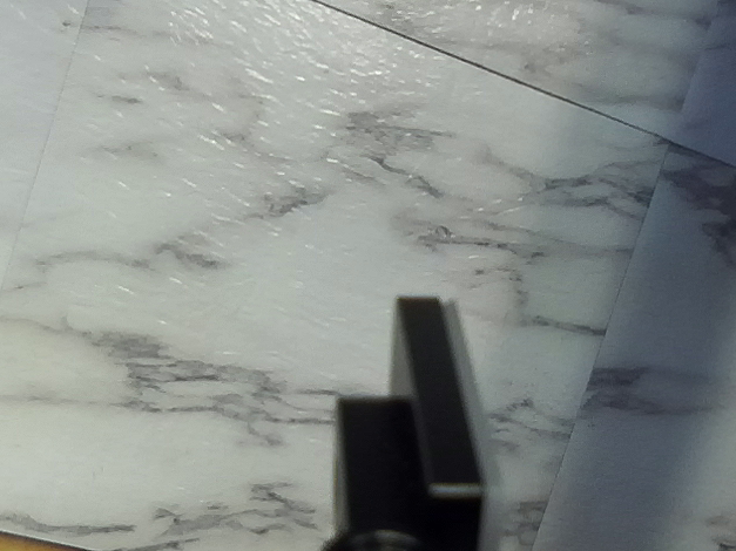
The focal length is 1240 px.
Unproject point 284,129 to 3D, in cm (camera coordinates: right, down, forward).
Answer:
(-4.0, -6.8, 58.1)

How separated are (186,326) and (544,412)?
20.0cm

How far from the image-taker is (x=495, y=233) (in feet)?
2.068

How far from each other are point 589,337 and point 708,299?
0.244ft

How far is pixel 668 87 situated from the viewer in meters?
0.655

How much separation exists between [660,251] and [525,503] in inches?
5.96

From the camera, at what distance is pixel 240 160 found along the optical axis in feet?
1.885

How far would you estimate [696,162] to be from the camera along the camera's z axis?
0.668 meters

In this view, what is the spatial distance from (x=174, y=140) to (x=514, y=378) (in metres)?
0.217

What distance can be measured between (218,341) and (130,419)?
5.5cm

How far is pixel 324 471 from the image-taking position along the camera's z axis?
612 millimetres

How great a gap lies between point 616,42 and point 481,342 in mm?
166

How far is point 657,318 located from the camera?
2.210 ft

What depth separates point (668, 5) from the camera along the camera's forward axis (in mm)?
649

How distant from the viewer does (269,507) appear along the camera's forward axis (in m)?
0.604

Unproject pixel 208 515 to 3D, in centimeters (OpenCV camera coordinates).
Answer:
(-7.8, 11.7, 59.2)

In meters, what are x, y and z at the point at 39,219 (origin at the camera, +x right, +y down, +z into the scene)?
(-0.147, -0.025, 0.542)

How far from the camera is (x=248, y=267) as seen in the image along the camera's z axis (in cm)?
58.3
